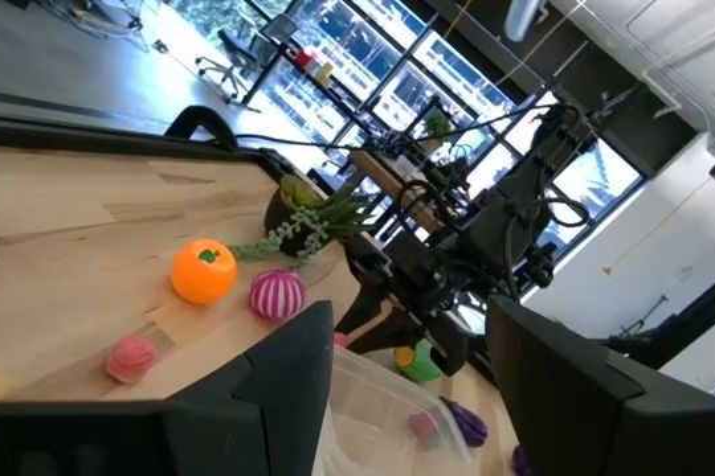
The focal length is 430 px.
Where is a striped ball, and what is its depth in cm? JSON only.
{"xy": [277, 295], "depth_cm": 40.9}
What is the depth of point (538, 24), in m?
4.022
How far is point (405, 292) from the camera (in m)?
0.460
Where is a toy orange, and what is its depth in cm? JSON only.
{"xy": [203, 275], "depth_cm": 34.8}
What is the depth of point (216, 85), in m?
4.197
